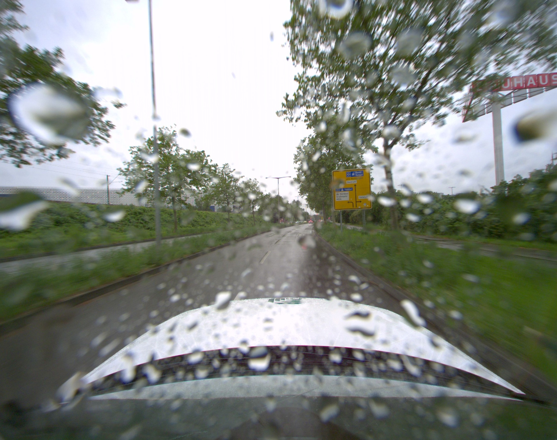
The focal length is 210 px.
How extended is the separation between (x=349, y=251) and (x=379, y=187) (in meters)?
9.52

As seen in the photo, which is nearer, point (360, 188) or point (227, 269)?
point (227, 269)

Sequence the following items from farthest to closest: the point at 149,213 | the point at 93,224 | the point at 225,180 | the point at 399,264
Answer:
the point at 149,213 > the point at 225,180 > the point at 93,224 > the point at 399,264

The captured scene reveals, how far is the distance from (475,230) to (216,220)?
61.5 meters

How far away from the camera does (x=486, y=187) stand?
13024 millimetres

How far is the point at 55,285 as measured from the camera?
3.69 meters

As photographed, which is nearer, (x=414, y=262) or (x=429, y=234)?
(x=414, y=262)

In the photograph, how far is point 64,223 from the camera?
90.1 feet

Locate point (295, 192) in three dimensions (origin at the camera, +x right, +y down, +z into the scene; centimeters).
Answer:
(107, -211, 1686)

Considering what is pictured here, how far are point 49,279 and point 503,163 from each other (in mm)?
47083

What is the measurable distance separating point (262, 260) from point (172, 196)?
68.2ft

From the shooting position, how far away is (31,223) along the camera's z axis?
24.9 metres

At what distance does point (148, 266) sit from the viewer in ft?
20.2

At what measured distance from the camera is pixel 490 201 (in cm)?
1256

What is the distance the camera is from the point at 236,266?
268 inches

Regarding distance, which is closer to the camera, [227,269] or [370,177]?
[227,269]

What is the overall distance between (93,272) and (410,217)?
22229mm

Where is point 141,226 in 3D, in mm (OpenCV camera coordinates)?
(-24893, 1378, 36773)

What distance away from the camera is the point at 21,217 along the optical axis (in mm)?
24381

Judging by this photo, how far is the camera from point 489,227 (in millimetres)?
11275

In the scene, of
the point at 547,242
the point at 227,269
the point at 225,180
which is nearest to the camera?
the point at 227,269

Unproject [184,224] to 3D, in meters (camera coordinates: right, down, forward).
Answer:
(-22.60, 1.24, 48.12)

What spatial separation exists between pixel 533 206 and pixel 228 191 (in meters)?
35.1
